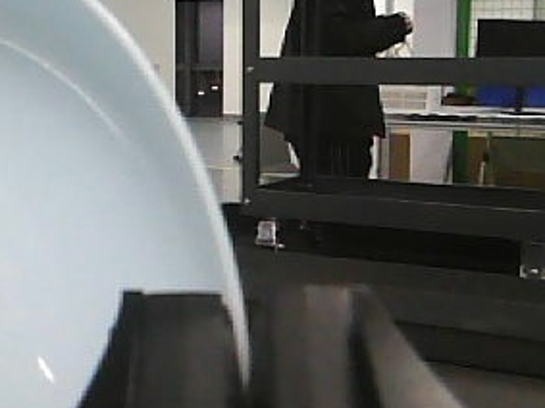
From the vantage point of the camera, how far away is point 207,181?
0.485 feet

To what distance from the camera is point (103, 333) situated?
0.163 metres

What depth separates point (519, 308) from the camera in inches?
44.65

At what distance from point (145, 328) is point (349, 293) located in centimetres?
2.3

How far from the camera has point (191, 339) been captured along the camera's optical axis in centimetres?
10.0

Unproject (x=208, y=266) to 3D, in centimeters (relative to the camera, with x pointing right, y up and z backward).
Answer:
(-1.0, -0.9, -14.9)

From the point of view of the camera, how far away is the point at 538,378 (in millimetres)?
1136

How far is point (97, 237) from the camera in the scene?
0.538 ft

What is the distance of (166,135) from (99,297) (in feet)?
0.105

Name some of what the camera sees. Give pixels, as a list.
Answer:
- dark metal rack (403, 70)

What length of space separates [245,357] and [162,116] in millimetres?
58

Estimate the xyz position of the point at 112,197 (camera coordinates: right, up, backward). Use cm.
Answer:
(-2.7, 0.1, -16.3)

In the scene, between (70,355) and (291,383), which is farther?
(70,355)

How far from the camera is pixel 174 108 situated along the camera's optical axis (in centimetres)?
14.6

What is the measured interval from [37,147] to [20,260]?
0.020 meters

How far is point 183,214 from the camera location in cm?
15.5
